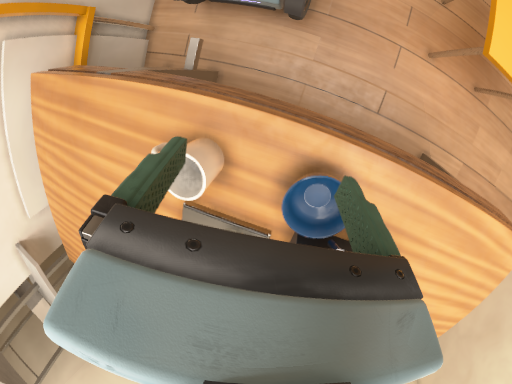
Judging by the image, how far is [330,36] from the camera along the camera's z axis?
794mm

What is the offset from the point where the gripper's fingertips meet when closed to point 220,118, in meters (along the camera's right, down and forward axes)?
(-0.063, -0.101, 0.189)

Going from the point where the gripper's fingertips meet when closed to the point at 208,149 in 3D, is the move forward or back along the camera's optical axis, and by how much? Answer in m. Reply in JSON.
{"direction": "forward", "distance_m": 0.176}

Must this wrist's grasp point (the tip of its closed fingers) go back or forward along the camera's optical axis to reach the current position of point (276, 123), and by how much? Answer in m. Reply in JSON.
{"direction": "forward", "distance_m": 0.175}

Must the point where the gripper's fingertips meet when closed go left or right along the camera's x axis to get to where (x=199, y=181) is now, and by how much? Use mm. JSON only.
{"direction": "left", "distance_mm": 102}

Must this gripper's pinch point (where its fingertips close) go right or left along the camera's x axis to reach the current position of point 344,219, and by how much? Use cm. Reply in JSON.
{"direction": "right", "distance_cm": 5.1}

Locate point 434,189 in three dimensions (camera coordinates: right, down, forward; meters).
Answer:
(0.316, -0.004, 0.309)

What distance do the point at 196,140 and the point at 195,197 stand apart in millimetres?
95

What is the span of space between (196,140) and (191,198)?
95 millimetres

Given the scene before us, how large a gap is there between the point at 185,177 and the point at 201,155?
76 millimetres

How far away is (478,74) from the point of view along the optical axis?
0.63 metres

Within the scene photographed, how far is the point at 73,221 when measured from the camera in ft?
2.00

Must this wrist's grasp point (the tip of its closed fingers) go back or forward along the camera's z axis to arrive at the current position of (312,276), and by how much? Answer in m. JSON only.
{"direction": "back", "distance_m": 0.092}

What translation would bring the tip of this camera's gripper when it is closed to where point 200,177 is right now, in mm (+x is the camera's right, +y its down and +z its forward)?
(-103, -9, 229)

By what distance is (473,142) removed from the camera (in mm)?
802

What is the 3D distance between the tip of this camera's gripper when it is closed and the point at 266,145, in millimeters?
203

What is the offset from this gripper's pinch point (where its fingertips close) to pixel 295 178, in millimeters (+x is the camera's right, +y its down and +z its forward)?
(58, -6, 210)

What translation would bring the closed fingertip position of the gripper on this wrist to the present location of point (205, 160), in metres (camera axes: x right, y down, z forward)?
(-0.077, -0.028, 0.154)

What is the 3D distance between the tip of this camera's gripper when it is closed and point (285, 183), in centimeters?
22.2

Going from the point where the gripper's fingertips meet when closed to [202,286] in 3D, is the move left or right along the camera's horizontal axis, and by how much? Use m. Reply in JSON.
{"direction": "left", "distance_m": 0.019}
